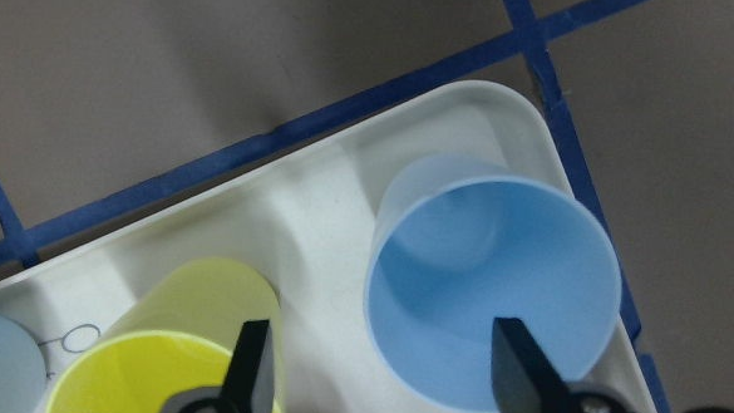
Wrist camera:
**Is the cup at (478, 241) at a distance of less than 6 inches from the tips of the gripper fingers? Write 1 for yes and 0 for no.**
1

